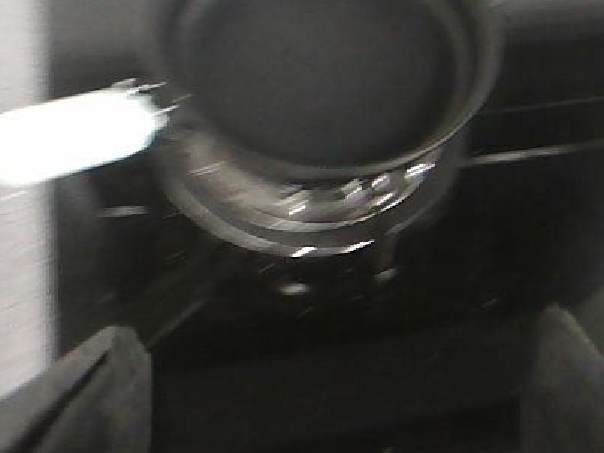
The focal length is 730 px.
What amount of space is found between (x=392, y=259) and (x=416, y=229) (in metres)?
0.023

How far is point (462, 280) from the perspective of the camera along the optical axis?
38.1 centimetres

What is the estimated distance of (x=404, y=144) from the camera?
34.3 cm

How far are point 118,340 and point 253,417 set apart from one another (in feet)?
0.846

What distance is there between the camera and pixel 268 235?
385 millimetres

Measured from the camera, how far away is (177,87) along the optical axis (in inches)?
13.67

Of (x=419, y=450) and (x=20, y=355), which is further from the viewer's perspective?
(x=20, y=355)

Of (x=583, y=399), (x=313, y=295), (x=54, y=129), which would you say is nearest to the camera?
(x=583, y=399)

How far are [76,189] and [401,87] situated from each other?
0.185 m

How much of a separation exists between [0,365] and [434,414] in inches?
8.25

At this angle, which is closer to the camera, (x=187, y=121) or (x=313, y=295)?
(x=187, y=121)

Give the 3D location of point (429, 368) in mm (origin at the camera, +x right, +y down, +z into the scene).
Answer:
(63, 70, 359)

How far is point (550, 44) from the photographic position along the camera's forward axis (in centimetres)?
45.4

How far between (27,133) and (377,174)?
0.139 metres

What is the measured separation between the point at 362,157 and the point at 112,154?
11.1 centimetres

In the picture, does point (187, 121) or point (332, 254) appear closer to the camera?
point (187, 121)

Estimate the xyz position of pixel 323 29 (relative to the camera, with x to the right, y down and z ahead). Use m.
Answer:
(0.011, -0.102, 0.380)

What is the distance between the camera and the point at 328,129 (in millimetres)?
349

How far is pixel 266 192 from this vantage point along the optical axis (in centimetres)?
39.4

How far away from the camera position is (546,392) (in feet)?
0.349

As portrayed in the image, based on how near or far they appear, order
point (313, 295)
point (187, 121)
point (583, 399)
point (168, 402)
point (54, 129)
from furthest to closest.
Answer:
point (313, 295), point (168, 402), point (187, 121), point (54, 129), point (583, 399)

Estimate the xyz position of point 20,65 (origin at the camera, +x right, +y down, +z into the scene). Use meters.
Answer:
(-0.168, -0.097, 0.456)

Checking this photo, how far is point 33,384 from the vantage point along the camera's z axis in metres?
0.091
